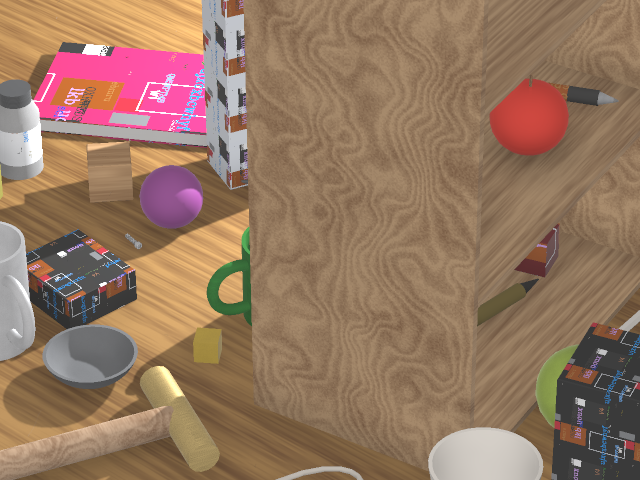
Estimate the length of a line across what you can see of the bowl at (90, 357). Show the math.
Real span ≈ 7.7 cm
Edge pixels: (43, 357), (136, 357)
Span in the image = 136 − 43 = 93 px
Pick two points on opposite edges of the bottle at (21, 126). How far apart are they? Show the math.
Real span ≈ 9.3 cm
Edge pixels: (21, 80), (21, 179)
Span in the image = 179 − 80 = 99 px
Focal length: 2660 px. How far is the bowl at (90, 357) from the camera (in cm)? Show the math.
Distance from the camera = focal length × real span ÷ span in the image = 2660 × 7.7 ÷ 93 = 220.2 cm
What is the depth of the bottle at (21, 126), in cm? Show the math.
Distance from the camera = focal length × real span ÷ span in the image = 2660 × 9.3 ÷ 99 = 249.9 cm
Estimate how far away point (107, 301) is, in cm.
227.4
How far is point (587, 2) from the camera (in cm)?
202.4
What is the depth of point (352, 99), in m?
1.952
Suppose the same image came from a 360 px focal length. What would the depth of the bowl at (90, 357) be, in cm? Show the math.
Distance from the camera = focal length × real span ÷ span in the image = 360 × 7.7 ÷ 93 = 29.8 cm
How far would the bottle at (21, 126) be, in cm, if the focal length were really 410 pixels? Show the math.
Distance from the camera = focal length × real span ÷ span in the image = 410 × 9.3 ÷ 99 = 38.5 cm
